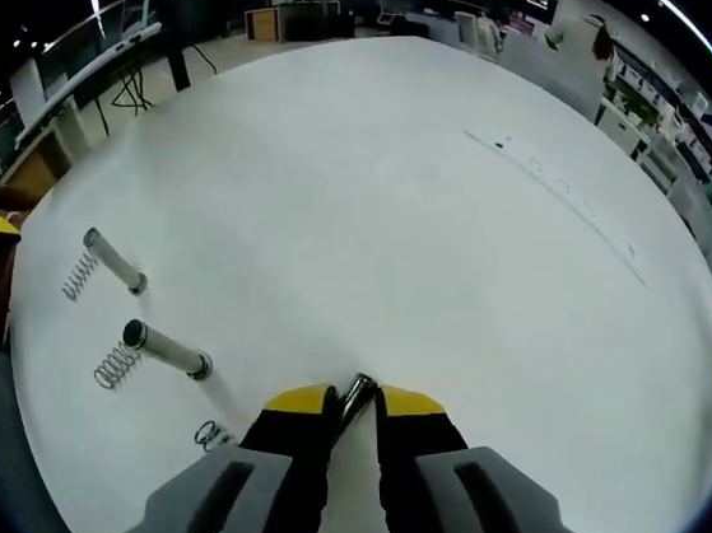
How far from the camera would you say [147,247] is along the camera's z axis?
161 mm

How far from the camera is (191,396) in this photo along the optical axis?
0.114 metres

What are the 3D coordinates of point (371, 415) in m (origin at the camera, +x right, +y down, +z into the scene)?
(0.008, 0.074, 0.120)

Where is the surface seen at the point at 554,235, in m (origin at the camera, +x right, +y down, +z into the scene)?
(0.179, -0.028, 0.194)

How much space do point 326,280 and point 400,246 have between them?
0.175 feet

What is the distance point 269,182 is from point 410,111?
7.88 inches

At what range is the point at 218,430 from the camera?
0.106 meters

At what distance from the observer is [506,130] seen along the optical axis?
29.1cm

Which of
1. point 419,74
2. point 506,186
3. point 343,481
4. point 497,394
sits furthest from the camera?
point 419,74

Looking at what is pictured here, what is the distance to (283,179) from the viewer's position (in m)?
0.201

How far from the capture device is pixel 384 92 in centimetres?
31.1

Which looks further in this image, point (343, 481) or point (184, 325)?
point (184, 325)

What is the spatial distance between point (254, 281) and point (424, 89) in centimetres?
36.9

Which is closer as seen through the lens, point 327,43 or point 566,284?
point 566,284

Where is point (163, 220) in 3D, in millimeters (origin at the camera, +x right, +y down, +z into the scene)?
(-154, -38, 175)

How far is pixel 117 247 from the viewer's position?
0.159 metres

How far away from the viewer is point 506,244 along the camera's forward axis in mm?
182

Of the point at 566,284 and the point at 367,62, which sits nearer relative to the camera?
the point at 566,284

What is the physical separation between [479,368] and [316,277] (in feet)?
0.357

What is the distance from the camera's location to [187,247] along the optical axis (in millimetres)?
163

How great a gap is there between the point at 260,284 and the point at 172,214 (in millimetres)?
109

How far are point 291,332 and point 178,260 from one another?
0.098m

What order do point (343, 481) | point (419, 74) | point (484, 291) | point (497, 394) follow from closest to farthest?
point (343, 481) < point (497, 394) < point (484, 291) < point (419, 74)
